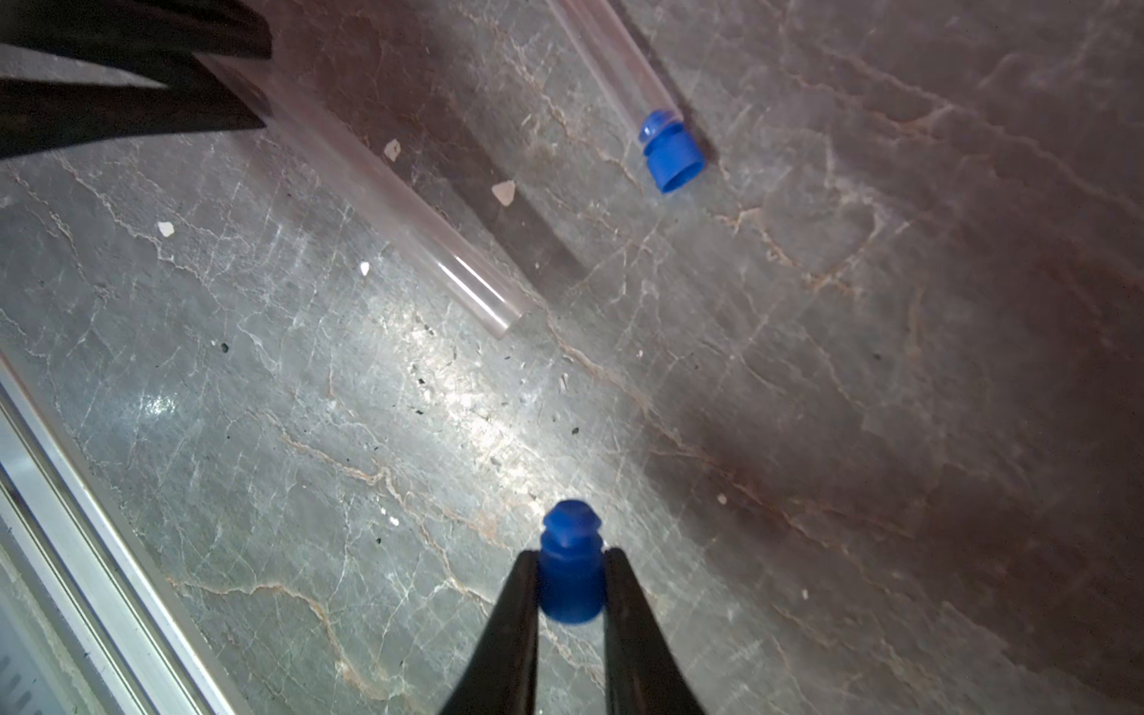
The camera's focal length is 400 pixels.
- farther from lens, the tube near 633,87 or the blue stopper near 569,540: the tube
